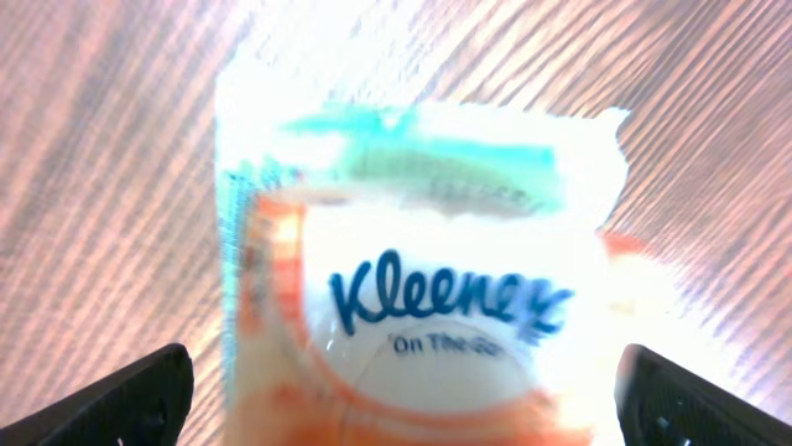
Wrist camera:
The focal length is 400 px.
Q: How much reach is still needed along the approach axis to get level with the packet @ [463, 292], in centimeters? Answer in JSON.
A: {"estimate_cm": 8.3}
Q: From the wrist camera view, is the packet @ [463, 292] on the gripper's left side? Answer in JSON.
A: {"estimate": false}
